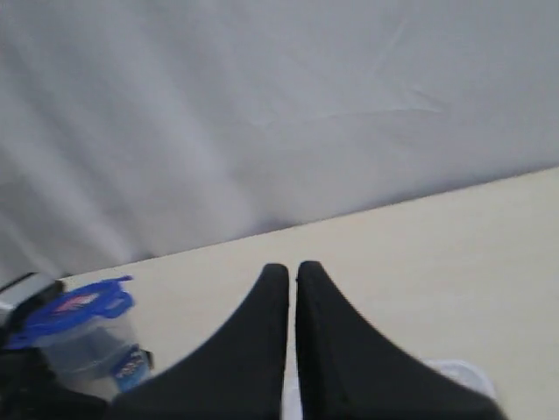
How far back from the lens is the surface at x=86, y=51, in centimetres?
Somewhere near 65.2 cm.
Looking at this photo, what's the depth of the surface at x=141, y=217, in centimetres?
Estimated at 81.4 cm.
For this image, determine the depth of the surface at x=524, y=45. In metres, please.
About 0.572 m.
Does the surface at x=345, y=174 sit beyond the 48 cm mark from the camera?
Yep
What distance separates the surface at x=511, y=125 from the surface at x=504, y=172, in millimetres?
That's roughly 74 mm.
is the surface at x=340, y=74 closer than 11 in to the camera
Nope
